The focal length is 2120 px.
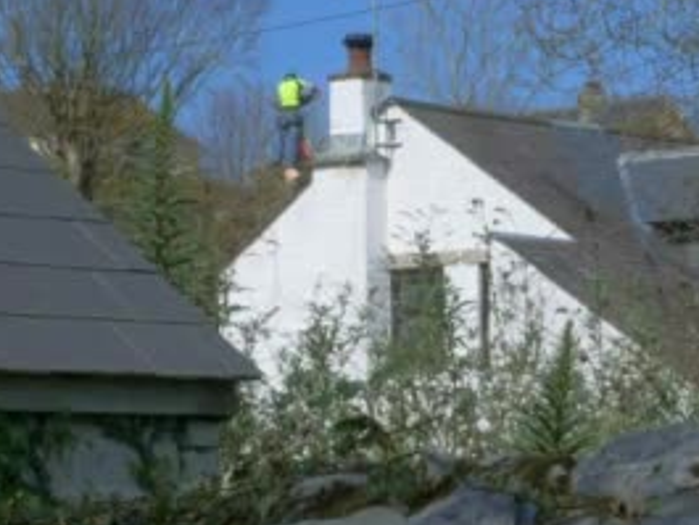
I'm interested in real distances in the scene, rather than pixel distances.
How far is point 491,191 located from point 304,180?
430cm

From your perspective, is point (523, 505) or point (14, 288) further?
point (14, 288)

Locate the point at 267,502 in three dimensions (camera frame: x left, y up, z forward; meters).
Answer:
(0.19, -0.55, 4.89)

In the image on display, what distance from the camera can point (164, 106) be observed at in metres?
11.2

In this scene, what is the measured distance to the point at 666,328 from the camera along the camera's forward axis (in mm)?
9982

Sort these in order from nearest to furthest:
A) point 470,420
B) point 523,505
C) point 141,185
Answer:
point 523,505
point 470,420
point 141,185

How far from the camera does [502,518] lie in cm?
434

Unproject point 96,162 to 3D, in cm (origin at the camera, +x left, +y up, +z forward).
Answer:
(391, 155, 3314)

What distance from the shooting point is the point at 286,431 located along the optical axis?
30.9 feet

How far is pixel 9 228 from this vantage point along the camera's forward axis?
7.99 m

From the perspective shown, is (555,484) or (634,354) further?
(634,354)

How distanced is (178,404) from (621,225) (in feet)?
24.4

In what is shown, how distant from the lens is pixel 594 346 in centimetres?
989

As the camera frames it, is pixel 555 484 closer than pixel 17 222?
Yes

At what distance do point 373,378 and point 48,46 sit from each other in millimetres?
27105

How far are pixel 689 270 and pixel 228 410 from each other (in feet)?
13.1

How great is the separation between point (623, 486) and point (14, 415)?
3.74m

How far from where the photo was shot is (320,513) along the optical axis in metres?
4.81

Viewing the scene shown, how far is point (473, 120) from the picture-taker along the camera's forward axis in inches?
1013

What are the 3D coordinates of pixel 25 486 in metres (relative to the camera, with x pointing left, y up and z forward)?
(1.16, -0.81, 7.67)

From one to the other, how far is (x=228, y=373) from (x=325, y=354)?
2.64 m

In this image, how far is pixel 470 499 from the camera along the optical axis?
14.6 ft

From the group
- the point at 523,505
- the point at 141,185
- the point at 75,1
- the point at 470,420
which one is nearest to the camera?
the point at 523,505
